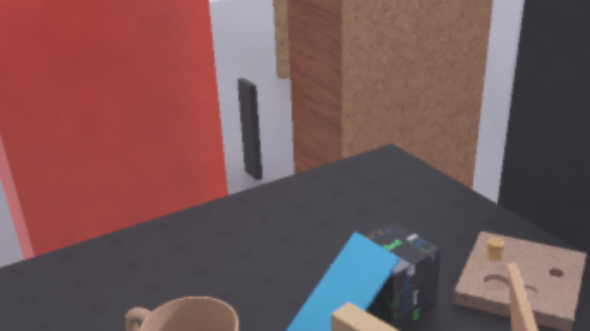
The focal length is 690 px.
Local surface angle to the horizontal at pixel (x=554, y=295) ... 0 deg
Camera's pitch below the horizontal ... 27 deg
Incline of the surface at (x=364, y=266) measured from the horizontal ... 39 deg
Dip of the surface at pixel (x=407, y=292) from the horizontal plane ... 90 deg
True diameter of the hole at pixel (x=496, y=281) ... 2.5 cm
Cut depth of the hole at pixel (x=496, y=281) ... 0.7 cm
